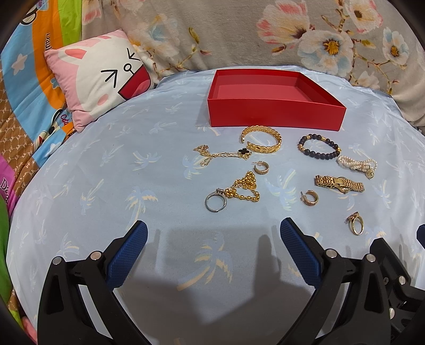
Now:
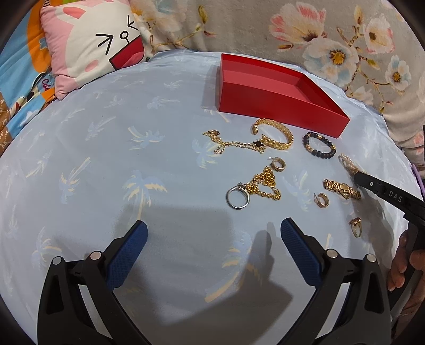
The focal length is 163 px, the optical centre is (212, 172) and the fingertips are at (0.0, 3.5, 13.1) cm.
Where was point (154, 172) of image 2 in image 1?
[149, 186]
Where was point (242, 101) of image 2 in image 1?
[229, 114]
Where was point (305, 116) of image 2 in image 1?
[299, 115]
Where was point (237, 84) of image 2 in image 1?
[221, 99]
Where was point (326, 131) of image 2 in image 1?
[324, 126]
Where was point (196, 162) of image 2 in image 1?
[183, 174]
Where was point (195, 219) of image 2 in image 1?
[177, 221]
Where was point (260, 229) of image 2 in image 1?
[234, 229]
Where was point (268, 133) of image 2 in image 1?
[257, 139]
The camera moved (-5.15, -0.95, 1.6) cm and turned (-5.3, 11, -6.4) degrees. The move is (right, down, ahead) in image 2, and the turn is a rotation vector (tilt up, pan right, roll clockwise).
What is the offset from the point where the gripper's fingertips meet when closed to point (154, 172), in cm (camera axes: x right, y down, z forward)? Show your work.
Match in image 1: (149, 186)
Lens distortion: small
Without the rotation = (149, 186) rotated by (5.3, -11, 6.4) degrees = (109, 162)
Disparity in x = 109 - 154 = -45 px
Pixels from centre = 109 - 212 = -103 px
Depth = (focal length * move right - pixels from centre * move ahead) / disparity = (163 * (-5.15) - (-103) * 1.6) / (-45) = (-839.45 - (-164.8)) / (-45) = -674.65 / (-45) = 15.0 cm
Right of the camera ~ -5.6 cm
Down from the camera ~ 0.0 cm
From the fingertips = (right, down, depth) - fingertips = (-5.6, 0.0, 15.0) - (0.0, 3.5, 13.1) = (-5.6, -3.5, 1.9) cm
Would the fingertips close on that exact spot? no
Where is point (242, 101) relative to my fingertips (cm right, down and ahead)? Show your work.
Match in image 1: (229, 114)
Lens distortion: small
Without the rotation = (229, 114) rotated by (5.3, -11, 6.4) degrees = (205, 97)
Disparity in x = 205 - 242 = -37 px
Pixels from centre = 205 - 212 = -7 px
Depth = (focal length * move right - pixels from centre * move ahead) / disparity = (163 * (-5.15) - (-7) * 1.6) / (-37) = (-839.45 - (-11.2)) / (-37) = -828.25 / (-37) = 22.4 cm
Right of the camera ~ 4.4 cm
Down from the camera ~ -10.5 cm
From the fingertips = (right, down, depth) - fingertips = (4.4, -10.5, 22.4) - (0.0, 3.5, 13.1) = (4.4, -14.0, 9.3) cm
Would the fingertips close on that exact spot? no
